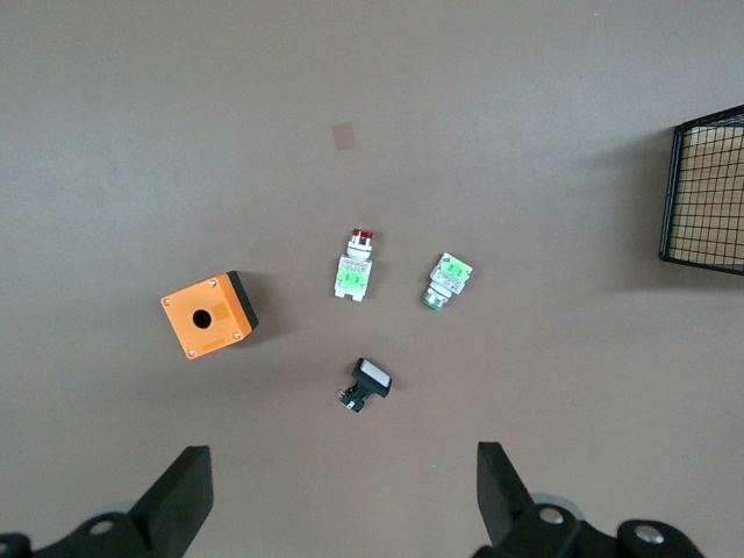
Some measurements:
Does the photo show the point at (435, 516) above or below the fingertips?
below
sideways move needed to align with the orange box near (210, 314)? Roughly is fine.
7in left
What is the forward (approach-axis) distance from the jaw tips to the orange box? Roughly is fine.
approximately 13in
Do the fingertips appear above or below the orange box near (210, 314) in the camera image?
below
